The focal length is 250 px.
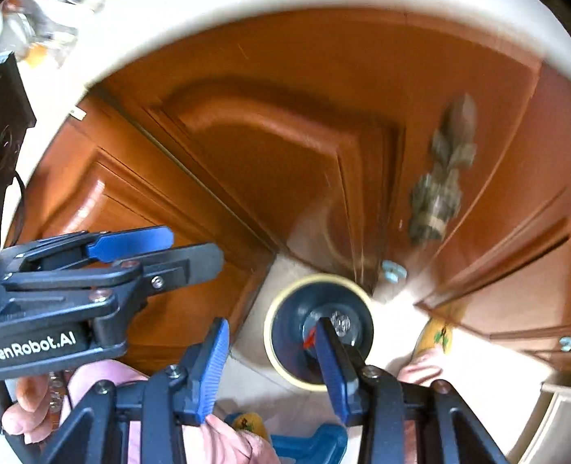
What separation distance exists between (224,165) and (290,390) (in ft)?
2.057

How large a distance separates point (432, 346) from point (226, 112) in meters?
0.659

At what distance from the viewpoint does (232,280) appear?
1.942 ft

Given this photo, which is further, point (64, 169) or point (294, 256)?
point (294, 256)

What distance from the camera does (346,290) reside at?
498mm

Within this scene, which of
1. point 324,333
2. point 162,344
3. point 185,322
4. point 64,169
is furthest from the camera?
point 185,322

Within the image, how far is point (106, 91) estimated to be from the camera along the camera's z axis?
0.191 meters

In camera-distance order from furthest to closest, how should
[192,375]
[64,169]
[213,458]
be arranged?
1. [213,458]
2. [64,169]
3. [192,375]

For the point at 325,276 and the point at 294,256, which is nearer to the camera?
the point at 325,276

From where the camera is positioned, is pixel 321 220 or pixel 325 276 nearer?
pixel 321 220

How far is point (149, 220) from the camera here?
0.331m

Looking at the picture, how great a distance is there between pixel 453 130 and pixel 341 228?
0.209 meters

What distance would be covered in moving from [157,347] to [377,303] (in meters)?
0.564

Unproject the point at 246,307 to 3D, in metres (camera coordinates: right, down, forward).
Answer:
(-0.112, 0.215, 0.687)

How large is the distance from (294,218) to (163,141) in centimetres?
21.3

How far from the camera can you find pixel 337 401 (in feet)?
0.227

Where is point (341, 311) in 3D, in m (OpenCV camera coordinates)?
(0.145, 0.200, 0.606)

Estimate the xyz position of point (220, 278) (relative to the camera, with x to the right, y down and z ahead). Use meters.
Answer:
(-0.146, 0.103, 0.544)

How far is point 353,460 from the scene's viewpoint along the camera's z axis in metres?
0.467

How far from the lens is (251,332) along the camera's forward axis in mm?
707

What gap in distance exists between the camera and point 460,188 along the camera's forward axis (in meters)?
0.115

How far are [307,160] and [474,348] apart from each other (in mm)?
694

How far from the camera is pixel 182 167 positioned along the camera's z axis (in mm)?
351
